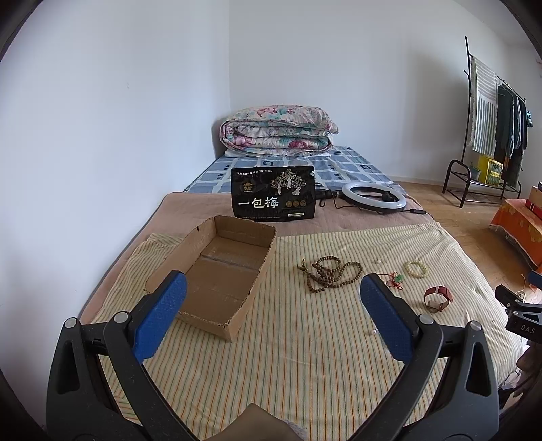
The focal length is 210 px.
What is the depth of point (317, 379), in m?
0.224
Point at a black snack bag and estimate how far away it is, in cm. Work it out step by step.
Pixel: (264, 193)
Edges: (231, 195), (314, 192)
Size in pixels = sqrt((314 - 231)^2 + (195 - 192)^2) = 83 px
True size: about 23.4 cm
Distance = focal length * true size / size in pixels = 210 * 23.4 / 83 = 59.2 cm
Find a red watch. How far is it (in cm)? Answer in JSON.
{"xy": [432, 305], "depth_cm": 29.5}
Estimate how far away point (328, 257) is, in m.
0.451
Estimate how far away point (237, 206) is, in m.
0.581
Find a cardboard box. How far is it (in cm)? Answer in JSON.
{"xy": [224, 257], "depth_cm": 44.8}
